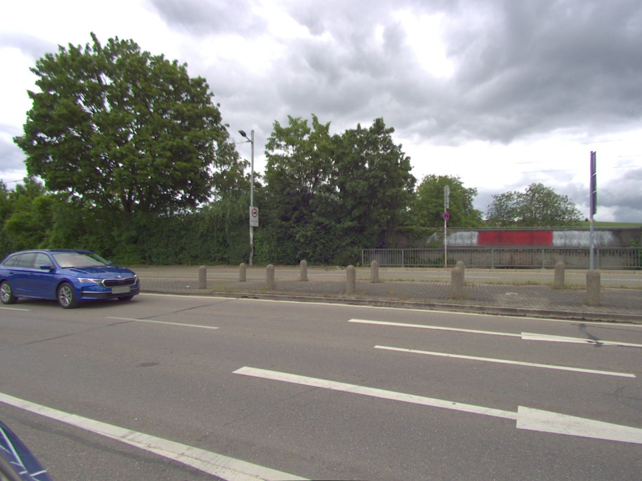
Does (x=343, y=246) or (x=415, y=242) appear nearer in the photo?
(x=343, y=246)

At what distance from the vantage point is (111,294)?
10645 mm

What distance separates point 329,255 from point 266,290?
40.3 feet

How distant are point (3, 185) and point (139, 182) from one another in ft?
90.1

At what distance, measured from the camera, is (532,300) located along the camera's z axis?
8956 millimetres

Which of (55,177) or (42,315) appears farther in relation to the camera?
(55,177)

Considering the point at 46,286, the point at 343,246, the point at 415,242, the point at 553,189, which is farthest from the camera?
the point at 553,189

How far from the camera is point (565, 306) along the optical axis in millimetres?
8064

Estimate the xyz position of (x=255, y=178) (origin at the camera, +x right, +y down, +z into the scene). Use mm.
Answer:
(-4938, -4555, 30341)

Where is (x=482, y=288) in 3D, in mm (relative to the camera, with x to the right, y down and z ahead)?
(4611, 1341, 11444)

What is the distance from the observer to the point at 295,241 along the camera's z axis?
24.4 m

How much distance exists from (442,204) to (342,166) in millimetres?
21192

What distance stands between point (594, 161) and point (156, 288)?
14.0 meters

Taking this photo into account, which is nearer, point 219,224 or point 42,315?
point 42,315

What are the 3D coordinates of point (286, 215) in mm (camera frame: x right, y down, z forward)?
(-2178, -1524, 25242)

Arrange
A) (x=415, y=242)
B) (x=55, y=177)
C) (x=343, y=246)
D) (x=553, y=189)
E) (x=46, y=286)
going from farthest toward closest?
1. (x=553, y=189)
2. (x=415, y=242)
3. (x=55, y=177)
4. (x=343, y=246)
5. (x=46, y=286)

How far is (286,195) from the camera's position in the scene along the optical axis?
81.5 ft

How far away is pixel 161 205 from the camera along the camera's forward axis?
95.6ft

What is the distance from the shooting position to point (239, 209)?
25.3 metres

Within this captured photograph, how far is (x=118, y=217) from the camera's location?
96.6 feet

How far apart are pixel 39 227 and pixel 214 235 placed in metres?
17.6

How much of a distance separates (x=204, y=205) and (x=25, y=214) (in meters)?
17.3

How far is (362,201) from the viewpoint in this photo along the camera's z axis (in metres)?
23.7
